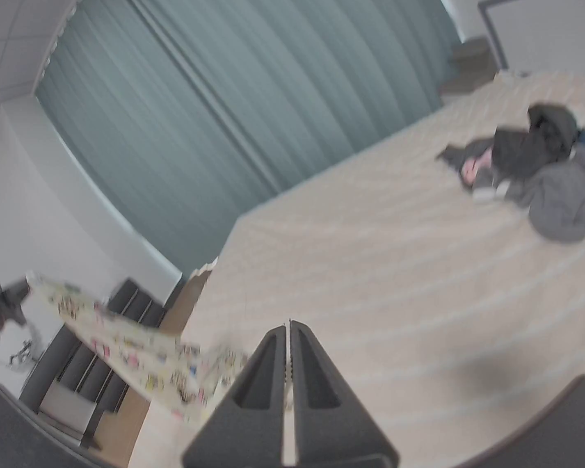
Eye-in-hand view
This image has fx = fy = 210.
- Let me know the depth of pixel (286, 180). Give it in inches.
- Maybe 60.0 in.
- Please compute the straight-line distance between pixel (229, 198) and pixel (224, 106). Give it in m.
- roughly 0.713 m
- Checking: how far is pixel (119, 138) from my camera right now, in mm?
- Estimated at 1380 mm.
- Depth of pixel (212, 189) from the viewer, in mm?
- The depth is 1633 mm.
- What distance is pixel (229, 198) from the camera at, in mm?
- 1663 mm from the camera.
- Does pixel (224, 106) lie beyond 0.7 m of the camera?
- Yes.
